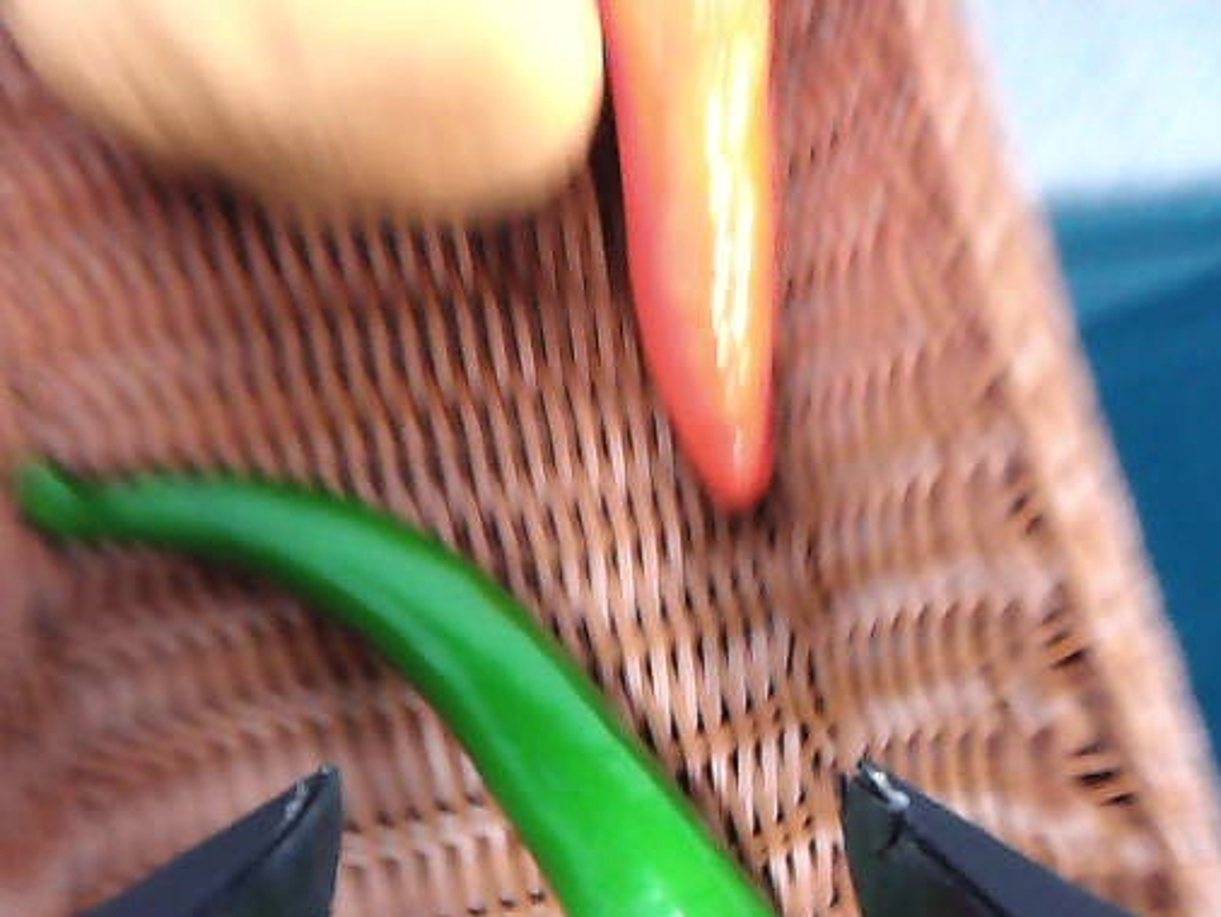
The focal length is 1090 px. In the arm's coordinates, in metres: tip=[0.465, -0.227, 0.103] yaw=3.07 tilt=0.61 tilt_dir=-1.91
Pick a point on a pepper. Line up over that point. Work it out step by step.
Pepper: at (534, 722)
Where the gripper would land: (549, 842)
Error right in the picture: about -0.002 m
Error up in the picture: about 0.018 m
Picture right, in the arm's axes = (cos(yaw), sin(yaw)) = (cos(3.07), sin(3.07)) = (-0.997, 0.072)
Picture up, in the arm's axes = (-sin(yaw), cos(yaw)) = (-0.072, -0.997)
Move = error right * picture right + error up * picture up = -0.002 * (-0.997, 0.072) + 0.018 * (-0.072, -0.997) = (0.001, -0.018) m
Goal = tip + move = (0.465, -0.227) + (0.001, -0.018) = (0.466, -0.245) m
Length of the move = sqrt(0.001^2 + (-0.018)^2) = 0.018 m
Lined up already (within 0.02 m)? 0.018 < 0.02, so yes
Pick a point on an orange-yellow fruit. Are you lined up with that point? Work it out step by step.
Orange-yellow fruit: at (314, 97)
Where the gripper would land: (549, 842)
Error right in the picture: about -0.039 m
Error up in the picture: about 0.110 m
Picture right, in the arm's axes = (cos(yaw), sin(yaw)) = (cos(3.07), sin(3.07)) = (-0.997, 0.072)
Picture up, in the arm's axes = (-sin(yaw), cos(yaw)) = (-0.072, -0.997)
Move = error right * picture right + error up * picture up = -0.039 * (-0.997, 0.072) + 0.110 * (-0.072, -0.997) = (0.031, -0.112) m
Goal = tip + move = (0.465, -0.227) + (0.031, -0.112) = (0.496, -0.339) m
Length of the move = sqrt(0.031^2 + (-0.112)^2) = 0.116 m
Lined up (within 0.02 m)? 0.116 >= 0.02, so no
